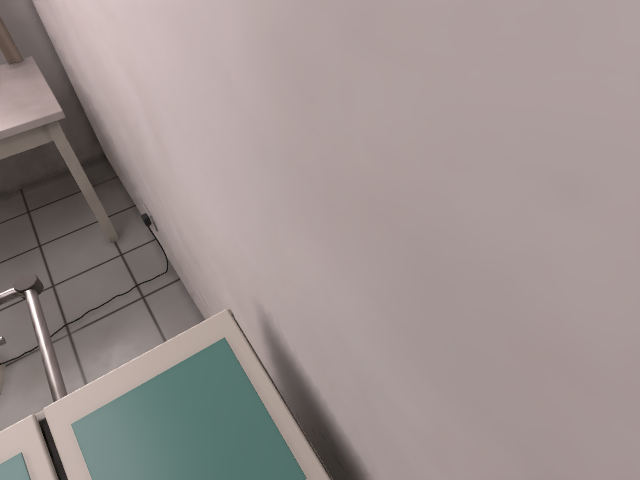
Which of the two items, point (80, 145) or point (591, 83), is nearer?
point (591, 83)

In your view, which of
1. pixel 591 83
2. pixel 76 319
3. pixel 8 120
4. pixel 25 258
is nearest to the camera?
pixel 591 83

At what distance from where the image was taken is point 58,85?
7.573 feet

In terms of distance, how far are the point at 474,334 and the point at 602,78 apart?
0.149 meters

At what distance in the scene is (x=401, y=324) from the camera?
12.49 inches

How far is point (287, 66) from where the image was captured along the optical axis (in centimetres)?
29.0

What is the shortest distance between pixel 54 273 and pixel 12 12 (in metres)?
1.154

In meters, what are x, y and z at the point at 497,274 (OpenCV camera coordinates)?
(0.079, 0.015, 0.209)

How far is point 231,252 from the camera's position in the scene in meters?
0.725

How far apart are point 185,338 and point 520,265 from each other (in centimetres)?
57.0

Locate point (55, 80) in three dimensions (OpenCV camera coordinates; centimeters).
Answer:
(-129.3, -78.0, 228.8)

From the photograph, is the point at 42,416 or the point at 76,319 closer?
the point at 42,416

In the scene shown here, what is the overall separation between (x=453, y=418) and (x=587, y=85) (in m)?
0.243

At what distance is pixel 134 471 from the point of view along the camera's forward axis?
579 mm

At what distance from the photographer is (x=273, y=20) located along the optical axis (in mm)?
279

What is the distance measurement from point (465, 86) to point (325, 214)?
18.0 centimetres

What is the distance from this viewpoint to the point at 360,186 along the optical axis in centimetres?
28.0

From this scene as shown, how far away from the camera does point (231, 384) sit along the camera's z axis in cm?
64.4

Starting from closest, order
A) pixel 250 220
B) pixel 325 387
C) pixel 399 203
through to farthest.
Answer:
pixel 399 203
pixel 250 220
pixel 325 387

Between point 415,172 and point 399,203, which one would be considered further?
point 399,203

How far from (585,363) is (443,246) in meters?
0.080

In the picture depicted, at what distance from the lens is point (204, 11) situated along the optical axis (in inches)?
14.46

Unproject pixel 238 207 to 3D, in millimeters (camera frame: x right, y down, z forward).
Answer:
(-97, -39, 558)
